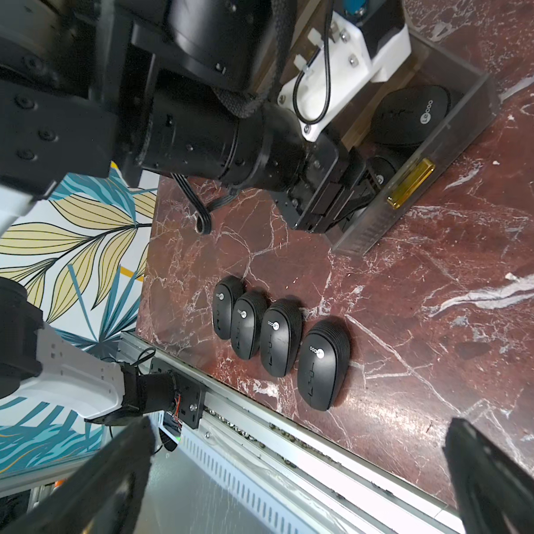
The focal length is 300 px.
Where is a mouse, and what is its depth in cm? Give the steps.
Location: (325, 345)
Opposite edges: (298, 357), (347, 369)
Size in the image = sqrt((347 - 298)^2 + (369 - 357)^2) = 50 px
True size ≈ 5.9 cm
Depth = focal length * true size / size in the image = 300 * 5.9 / 50 = 35.4 cm
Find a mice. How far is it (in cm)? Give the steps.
Location: (252, 305)
Opposite edges: (239, 357), (254, 290)
Size in the image = sqrt((254 - 239)^2 + (357 - 290)^2) = 69 px
True size ≈ 9.8 cm
Depth = focal length * true size / size in the image = 300 * 9.8 / 69 = 42.6 cm
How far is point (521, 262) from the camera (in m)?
0.26
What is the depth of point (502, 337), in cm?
26.3
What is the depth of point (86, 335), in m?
0.74
